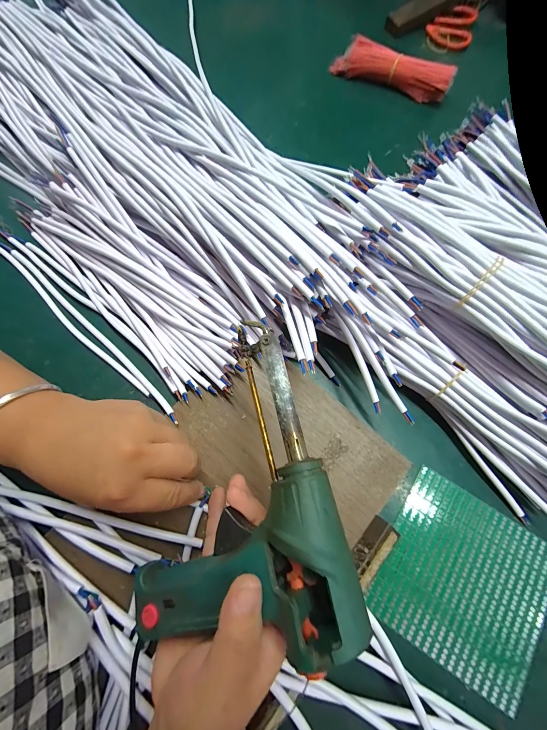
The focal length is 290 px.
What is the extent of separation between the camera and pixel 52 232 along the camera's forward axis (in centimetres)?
31.7

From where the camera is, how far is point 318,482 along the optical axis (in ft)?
0.516

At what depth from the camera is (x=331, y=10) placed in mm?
511

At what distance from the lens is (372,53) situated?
1.312 ft

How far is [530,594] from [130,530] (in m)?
0.331

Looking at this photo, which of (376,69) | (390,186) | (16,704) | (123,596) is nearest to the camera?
(16,704)

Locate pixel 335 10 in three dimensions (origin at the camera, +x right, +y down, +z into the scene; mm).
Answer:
(109, -626, 510)

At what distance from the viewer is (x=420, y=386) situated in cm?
26.8

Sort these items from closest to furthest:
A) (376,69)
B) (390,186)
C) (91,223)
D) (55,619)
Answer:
(55,619)
(390,186)
(91,223)
(376,69)

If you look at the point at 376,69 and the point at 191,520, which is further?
the point at 376,69

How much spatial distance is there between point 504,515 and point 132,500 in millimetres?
310

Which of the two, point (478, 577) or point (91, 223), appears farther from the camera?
point (91, 223)

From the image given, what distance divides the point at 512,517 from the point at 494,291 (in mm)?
202

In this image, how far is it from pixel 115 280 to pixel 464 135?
443mm

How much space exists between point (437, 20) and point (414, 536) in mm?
713

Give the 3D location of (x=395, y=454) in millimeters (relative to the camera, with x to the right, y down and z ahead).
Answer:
(112, 83, 266)

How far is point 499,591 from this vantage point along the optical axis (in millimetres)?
241

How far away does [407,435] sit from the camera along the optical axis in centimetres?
28.2

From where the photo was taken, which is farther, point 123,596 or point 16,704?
point 123,596

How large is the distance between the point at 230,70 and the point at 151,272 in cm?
35.3

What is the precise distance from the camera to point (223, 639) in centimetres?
14.0

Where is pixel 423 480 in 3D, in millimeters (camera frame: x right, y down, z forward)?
(139, 108, 268)

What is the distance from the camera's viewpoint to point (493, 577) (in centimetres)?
24.4
